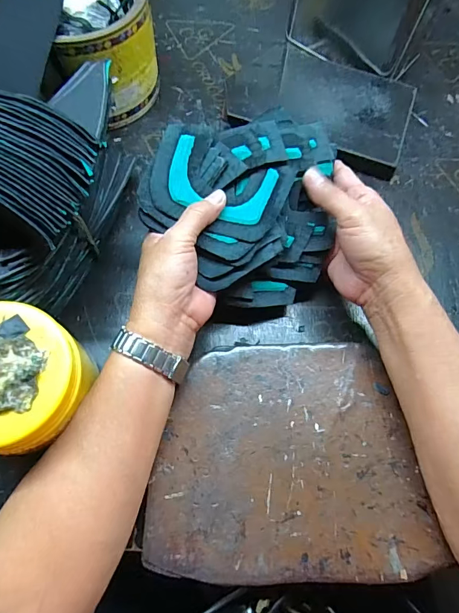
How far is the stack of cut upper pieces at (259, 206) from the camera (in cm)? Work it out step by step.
Opposite edges: (138, 215), (327, 216)
Real span ≈ 16.4 cm
Apparent span = √((327 - 138)² + (216 - 215)²) = 189 px
Focal length ≈ 390 px
Depth = focal length · real span / apparent span = 390 · 16.4 / 189 = 33.8 cm
